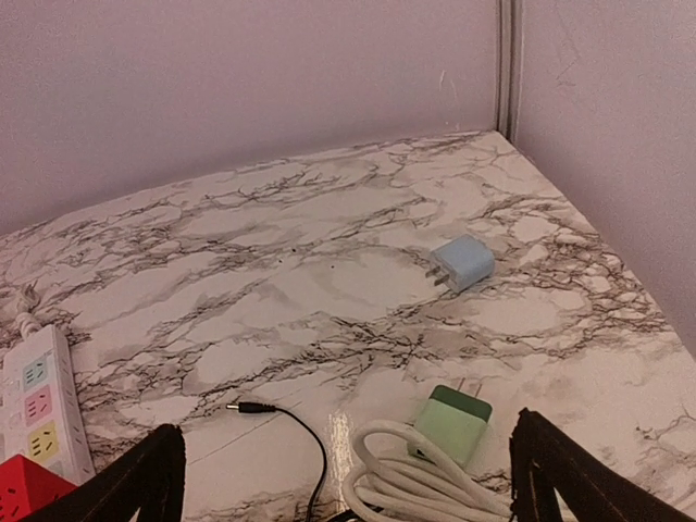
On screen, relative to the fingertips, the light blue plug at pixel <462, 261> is higher.
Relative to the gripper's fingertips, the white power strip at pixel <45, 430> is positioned 236 millimetres to the left, 130 millimetres down and 72 millimetres forward.
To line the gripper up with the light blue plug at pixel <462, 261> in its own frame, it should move 105 millimetres to the right and 49 millimetres down.
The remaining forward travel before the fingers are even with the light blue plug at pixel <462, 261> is 212 millimetres.
